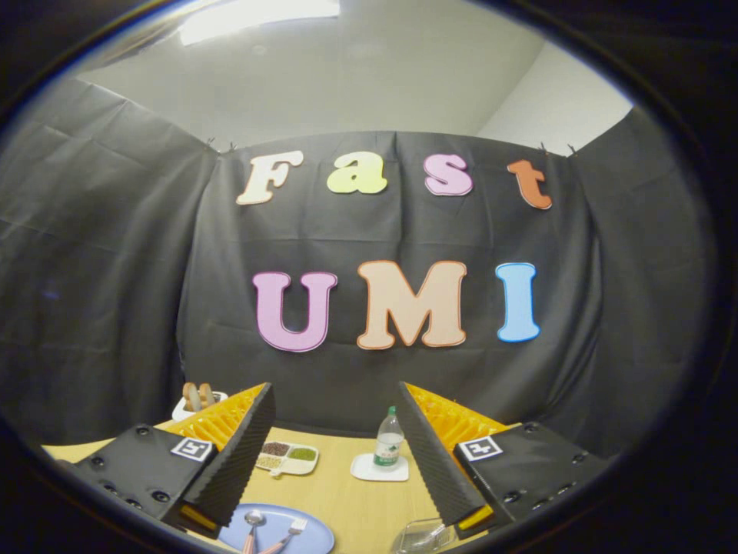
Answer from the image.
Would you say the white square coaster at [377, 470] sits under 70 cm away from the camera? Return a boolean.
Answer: True
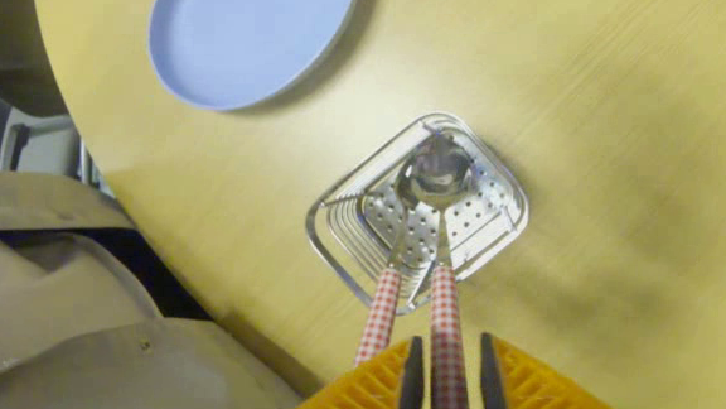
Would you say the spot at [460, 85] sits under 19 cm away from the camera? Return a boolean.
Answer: False
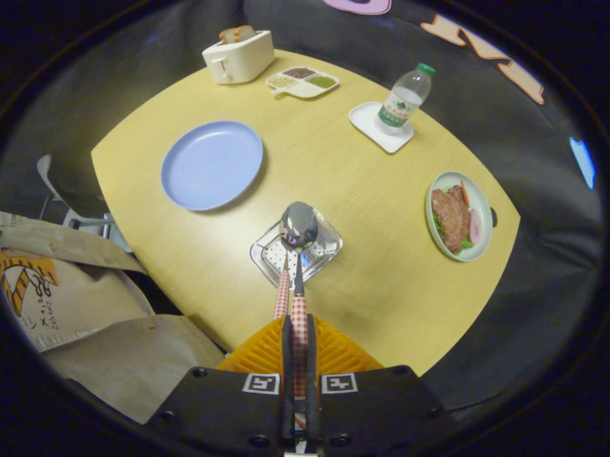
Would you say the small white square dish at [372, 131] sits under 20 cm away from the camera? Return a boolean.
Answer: False
